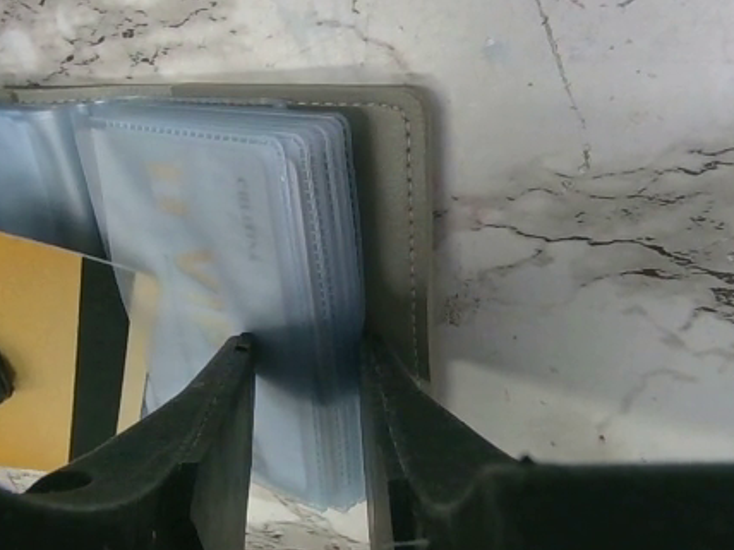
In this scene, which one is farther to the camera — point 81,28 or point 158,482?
point 81,28

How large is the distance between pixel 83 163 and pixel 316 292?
0.064 meters

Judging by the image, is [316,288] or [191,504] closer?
[191,504]

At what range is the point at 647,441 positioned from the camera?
0.146 metres

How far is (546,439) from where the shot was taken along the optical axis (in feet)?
0.510

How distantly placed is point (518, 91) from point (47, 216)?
4.56 inches

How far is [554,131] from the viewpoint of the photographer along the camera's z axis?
0.122 meters

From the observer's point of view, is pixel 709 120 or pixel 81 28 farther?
pixel 81 28

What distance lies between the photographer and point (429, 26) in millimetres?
121

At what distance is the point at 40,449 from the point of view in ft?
0.617

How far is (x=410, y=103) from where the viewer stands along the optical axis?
128 mm

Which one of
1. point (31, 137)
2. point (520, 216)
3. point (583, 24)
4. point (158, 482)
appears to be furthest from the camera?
point (31, 137)

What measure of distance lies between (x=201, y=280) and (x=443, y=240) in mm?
53

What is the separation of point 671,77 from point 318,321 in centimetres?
7.7

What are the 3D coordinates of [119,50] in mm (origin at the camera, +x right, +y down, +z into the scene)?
(-56, -50, 147)

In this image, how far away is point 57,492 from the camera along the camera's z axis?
2.63 inches

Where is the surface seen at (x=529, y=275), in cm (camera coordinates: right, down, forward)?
(3.3, 0.0, 13.7)

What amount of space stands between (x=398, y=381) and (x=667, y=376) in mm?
61

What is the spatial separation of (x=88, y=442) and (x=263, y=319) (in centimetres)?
8.3

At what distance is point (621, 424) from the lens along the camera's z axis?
0.146m

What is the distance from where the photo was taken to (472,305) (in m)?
0.146

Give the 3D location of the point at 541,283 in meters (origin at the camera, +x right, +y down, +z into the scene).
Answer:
(0.035, 0.002, 0.137)

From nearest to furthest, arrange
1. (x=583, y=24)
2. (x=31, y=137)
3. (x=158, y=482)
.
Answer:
(x=158, y=482) < (x=583, y=24) < (x=31, y=137)
